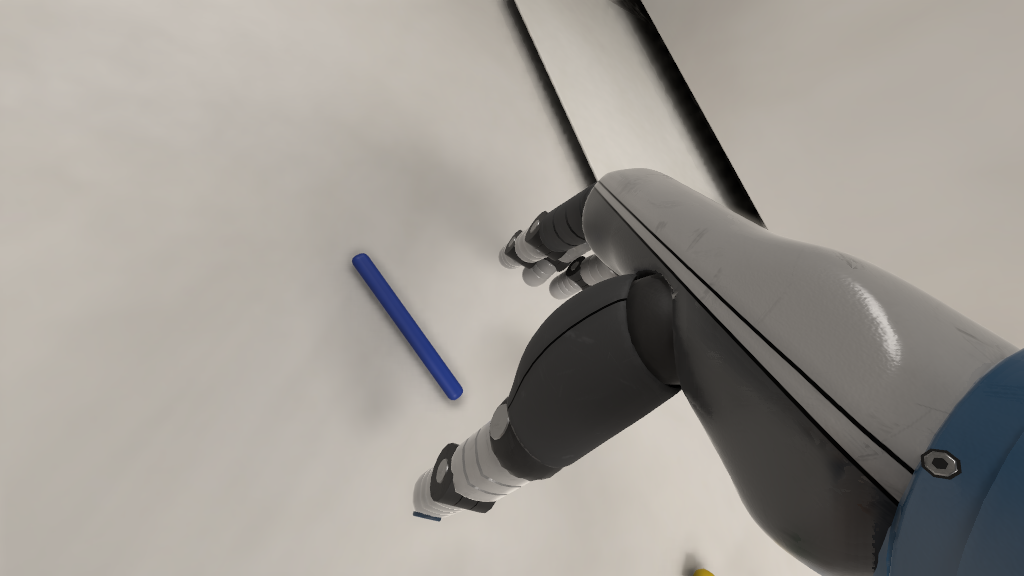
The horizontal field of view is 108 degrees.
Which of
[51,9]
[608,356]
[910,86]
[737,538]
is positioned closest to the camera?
[608,356]

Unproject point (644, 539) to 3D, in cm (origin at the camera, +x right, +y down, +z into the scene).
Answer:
(11.7, 22.2, 33.0)

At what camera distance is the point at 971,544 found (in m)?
0.046

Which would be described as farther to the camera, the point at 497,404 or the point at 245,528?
the point at 497,404

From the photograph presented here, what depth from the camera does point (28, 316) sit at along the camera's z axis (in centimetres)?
17.8

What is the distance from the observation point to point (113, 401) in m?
0.183

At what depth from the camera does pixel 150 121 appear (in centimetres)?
23.8

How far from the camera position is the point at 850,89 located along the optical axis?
0.532 m

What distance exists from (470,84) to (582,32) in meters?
0.317

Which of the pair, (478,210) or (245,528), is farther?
(478,210)

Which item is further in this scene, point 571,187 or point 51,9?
point 571,187

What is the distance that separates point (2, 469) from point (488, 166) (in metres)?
0.374

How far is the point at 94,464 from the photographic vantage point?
17.2 cm

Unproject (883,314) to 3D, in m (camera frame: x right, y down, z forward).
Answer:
(0.064, 0.005, 0.064)

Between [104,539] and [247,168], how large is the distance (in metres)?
0.217

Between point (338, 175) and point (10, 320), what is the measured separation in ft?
0.618

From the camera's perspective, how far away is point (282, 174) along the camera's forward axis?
27.3 centimetres

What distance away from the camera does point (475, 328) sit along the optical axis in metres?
0.315

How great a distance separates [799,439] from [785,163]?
70.2 centimetres

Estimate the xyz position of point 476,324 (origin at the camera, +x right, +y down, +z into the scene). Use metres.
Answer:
(-0.030, 0.031, 0.317)

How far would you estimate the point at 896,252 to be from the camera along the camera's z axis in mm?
521

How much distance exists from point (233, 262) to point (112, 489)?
0.126 metres

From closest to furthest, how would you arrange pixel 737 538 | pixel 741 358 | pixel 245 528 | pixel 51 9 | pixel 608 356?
pixel 741 358, pixel 608 356, pixel 245 528, pixel 51 9, pixel 737 538
